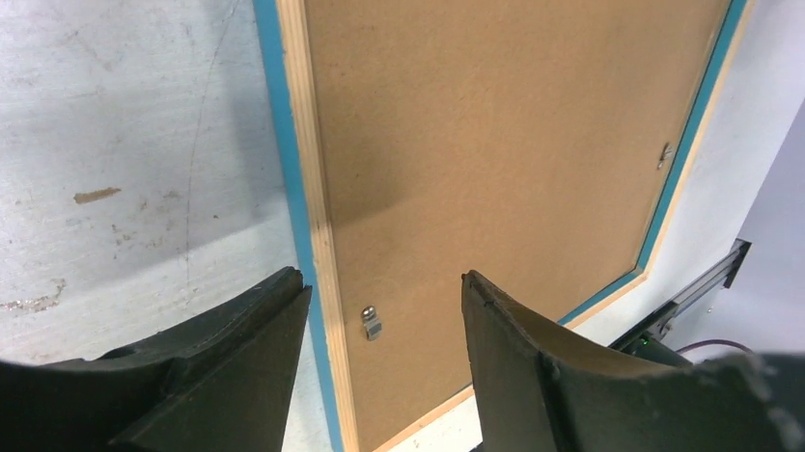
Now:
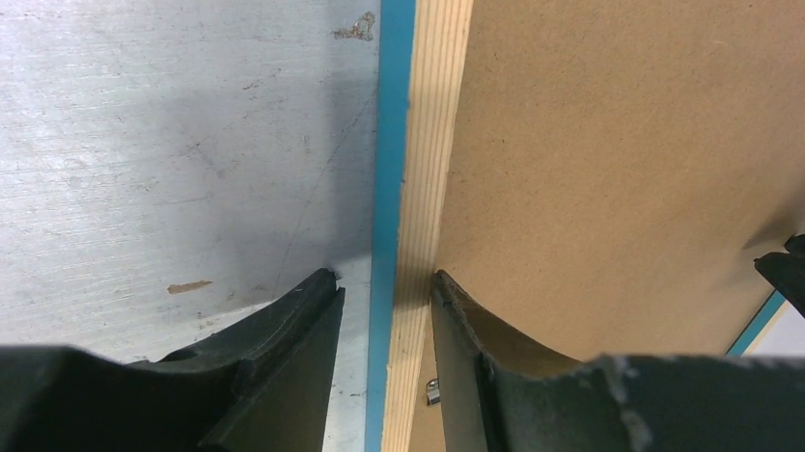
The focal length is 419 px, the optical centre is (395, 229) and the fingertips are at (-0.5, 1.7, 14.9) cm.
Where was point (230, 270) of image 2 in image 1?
[137, 175]
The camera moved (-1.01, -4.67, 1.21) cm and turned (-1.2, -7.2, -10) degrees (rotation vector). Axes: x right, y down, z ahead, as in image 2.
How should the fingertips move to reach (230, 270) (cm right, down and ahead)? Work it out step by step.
Same point in image 1: (137, 175)
Lens distortion: small
Corrected for the turn = (137, 175) rotated by (1.2, 7.2, 10) degrees = (217, 133)
Parallax in y = 133 - 270 = -137 px
Pixels from centre = 133 - 229 = -96 px
Depth = (focal length × move down - pixels from centre × move ahead) / parallax = (419 × (-4.67) - (-96) × 1.21) / (-137) = (-1956.73 - (-116.16)) / (-137) = -1840.57 / (-137) = 13.4 cm
Right of the camera = (x - centre x) × depth / focal length = (230 - 395) × 13.4 / 419 = -5.3 cm
Down from the camera = (y - centre y) × depth / focal length = (270 - 229) × 13.4 / 419 = 1.3 cm
Offset = (right, down, depth) - fingertips = (-5.3, 1.3, 13.4) - (-0.5, 1.7, 14.9) = (-4.8, -0.4, -1.5) cm
Between the fingers? maybe
